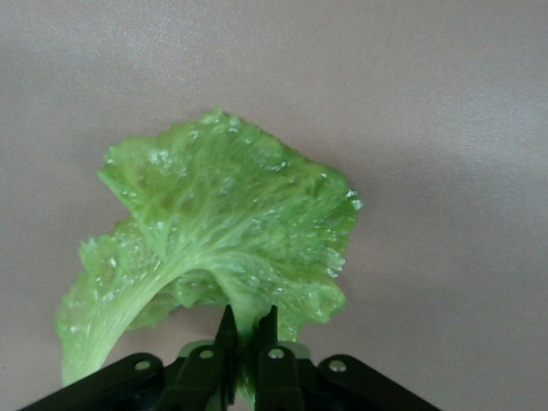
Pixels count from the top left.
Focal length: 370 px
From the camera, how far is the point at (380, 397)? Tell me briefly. The camera is separated from the point at (380, 397) by 9.7cm.
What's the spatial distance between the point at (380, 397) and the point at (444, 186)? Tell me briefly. The distance from the point at (380, 397) to the point at (444, 186) is 11.1cm.
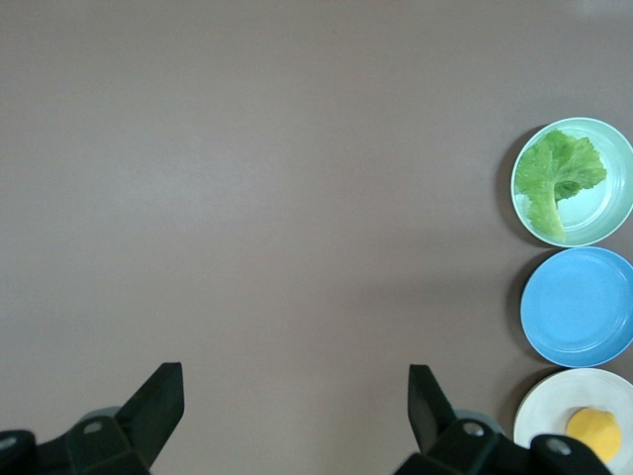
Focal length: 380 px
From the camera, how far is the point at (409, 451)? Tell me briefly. The camera is separated from the point at (409, 451) by 65.4cm.
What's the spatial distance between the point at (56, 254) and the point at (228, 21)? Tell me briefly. The distance from the point at (56, 254) to the point at (228, 21) is 46.5cm.
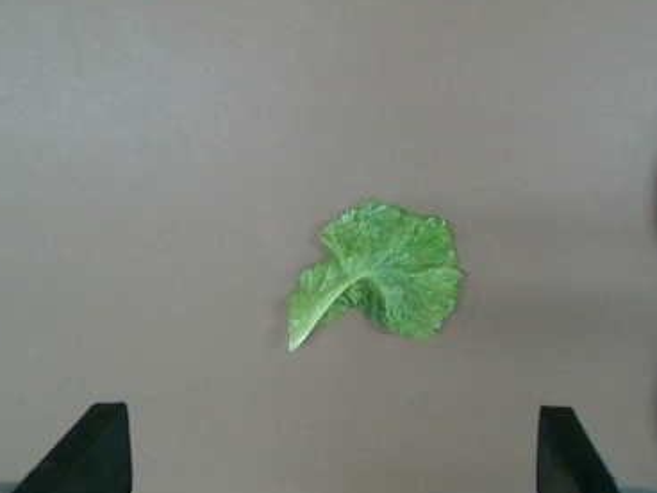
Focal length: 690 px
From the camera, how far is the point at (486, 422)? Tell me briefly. The camera is separated from the point at (486, 422) by 64.6cm.
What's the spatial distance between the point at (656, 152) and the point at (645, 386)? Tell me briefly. The distance from the point at (656, 152) to the point at (645, 386) is 21.8cm.
